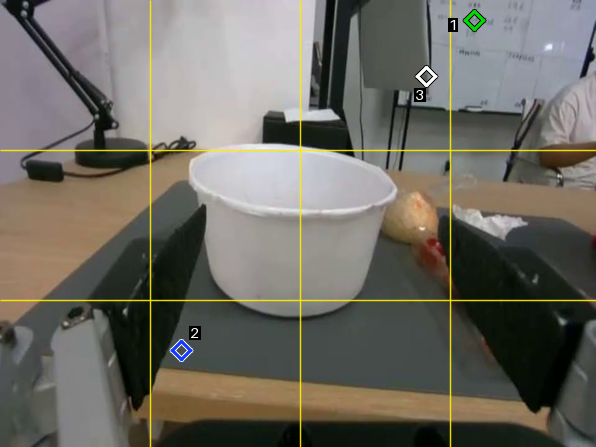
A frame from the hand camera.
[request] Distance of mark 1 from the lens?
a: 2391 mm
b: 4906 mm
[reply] a
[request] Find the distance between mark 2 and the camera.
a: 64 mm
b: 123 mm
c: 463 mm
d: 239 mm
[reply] d
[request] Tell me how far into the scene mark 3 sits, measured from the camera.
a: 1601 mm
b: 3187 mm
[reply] a
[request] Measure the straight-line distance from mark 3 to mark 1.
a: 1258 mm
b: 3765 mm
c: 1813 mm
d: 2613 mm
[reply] a
